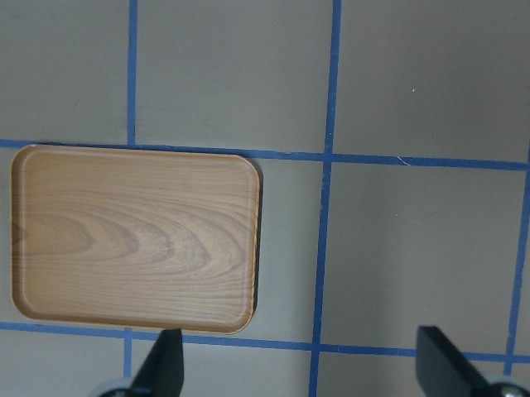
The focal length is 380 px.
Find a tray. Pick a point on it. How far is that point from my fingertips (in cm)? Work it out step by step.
Where the fingertips would meet: at (297, 337), depth ~ 16.0 cm
Tray: at (129, 237), depth ~ 48.8 cm
Forward = object depth - fingertip depth = 48.8 - 16.0 = 32.8 cm
Right of the fingertips ~ -18.7 cm
Down from the fingertips ~ -0.9 cm
Distance = sqrt(forward**2 + right**2 + down**2) = sqrt(32.8**2 + (-18.7)**2 + (-0.9)**2) = 37.8 cm
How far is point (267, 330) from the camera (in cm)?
49.2
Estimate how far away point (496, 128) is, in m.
0.46
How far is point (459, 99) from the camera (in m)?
0.46
